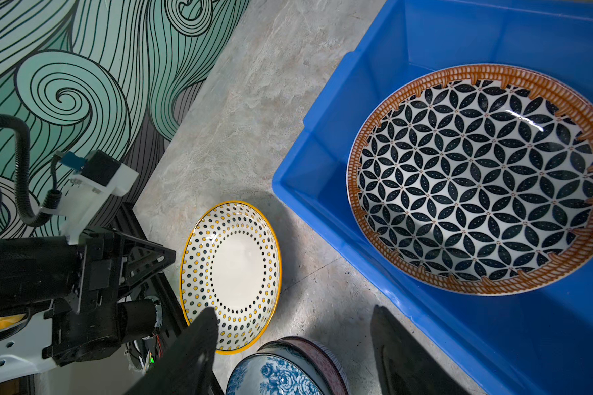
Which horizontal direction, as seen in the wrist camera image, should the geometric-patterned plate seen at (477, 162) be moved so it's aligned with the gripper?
left
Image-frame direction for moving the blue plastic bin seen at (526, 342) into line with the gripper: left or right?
left
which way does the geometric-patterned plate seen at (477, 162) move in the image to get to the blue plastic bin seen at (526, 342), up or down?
down
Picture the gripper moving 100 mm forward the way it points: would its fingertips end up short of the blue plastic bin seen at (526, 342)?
no
